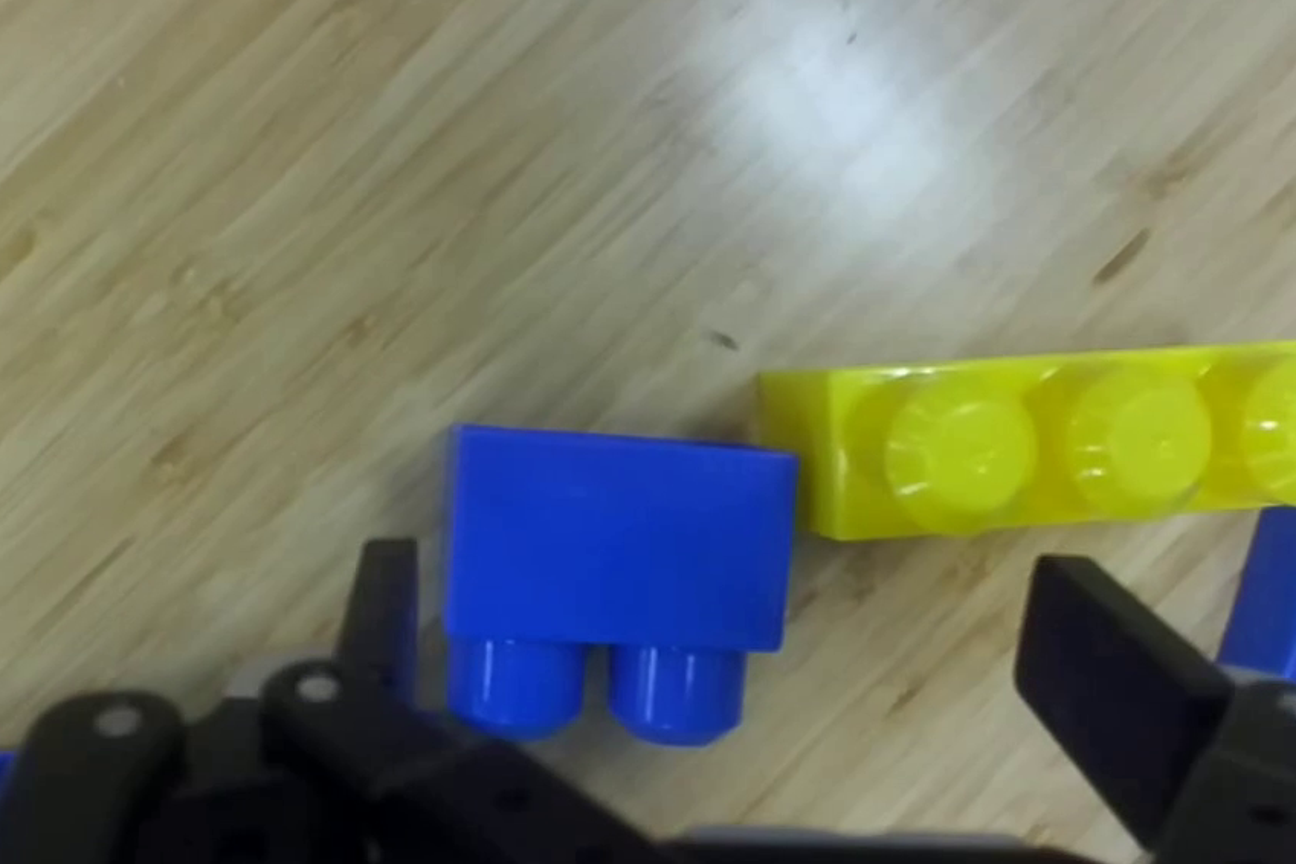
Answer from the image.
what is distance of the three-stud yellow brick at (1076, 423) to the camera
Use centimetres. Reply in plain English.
From the lens, the three-stud yellow brick at (1076, 423) is about 18.9 centimetres away.
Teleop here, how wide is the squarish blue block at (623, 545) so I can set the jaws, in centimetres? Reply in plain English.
Edge to edge, the squarish blue block at (623, 545) spans 6.4 centimetres.
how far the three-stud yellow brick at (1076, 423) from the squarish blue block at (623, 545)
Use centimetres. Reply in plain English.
From the three-stud yellow brick at (1076, 423) to the squarish blue block at (623, 545) it is 8.0 centimetres.
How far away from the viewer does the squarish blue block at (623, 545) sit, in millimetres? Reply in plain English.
The squarish blue block at (623, 545) has a depth from the camera of 204 millimetres.
